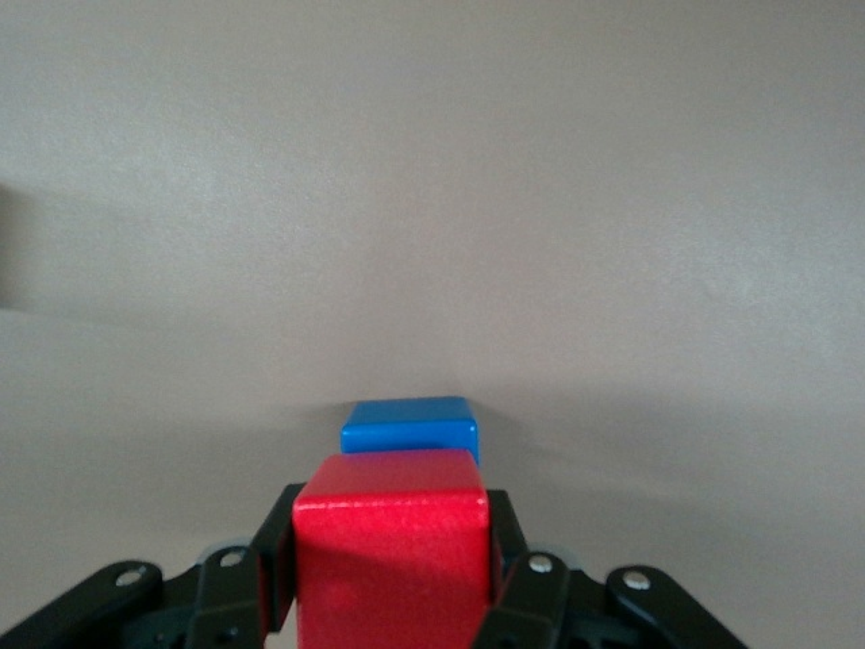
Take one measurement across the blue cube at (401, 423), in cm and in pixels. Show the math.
Physical size ≈ 5.1 cm
Edges: (346, 419), (479, 431)
Size in pixels = √((479 − 346)² + (431 − 419)²) = 134 px
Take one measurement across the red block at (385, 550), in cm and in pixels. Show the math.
Physical size ≈ 4.9 cm
Edges: (295, 554), (489, 547)
Size in pixels = √((489 − 295)² + (554 − 547)²) = 194 px
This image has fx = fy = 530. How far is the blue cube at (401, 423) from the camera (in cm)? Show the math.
Distance from the camera = focal length × physical size ÷ size in pixels = 530 × 5.1 ÷ 134 = 20.2 cm
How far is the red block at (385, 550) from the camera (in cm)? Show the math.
Distance from the camera = focal length × physical size ÷ size in pixels = 530 × 4.9 ÷ 194 = 13.4 cm
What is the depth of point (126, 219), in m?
0.23
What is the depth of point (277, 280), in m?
0.23
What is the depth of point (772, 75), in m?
0.23
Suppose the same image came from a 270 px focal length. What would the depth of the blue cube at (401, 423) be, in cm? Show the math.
Distance from the camera = focal length × physical size ÷ size in pixels = 270 × 5.1 ÷ 134 = 10.3 cm
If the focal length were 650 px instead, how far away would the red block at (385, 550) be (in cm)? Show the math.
Distance from the camera = focal length × physical size ÷ size in pixels = 650 × 4.9 ÷ 194 = 16.4 cm
